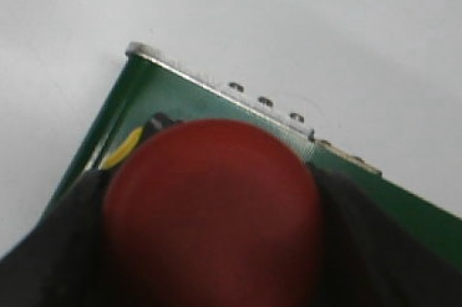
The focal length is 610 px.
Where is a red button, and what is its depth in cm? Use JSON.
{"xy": [213, 228], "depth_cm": 10.0}
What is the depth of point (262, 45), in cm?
32.1
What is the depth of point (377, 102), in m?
0.327
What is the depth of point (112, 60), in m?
0.306
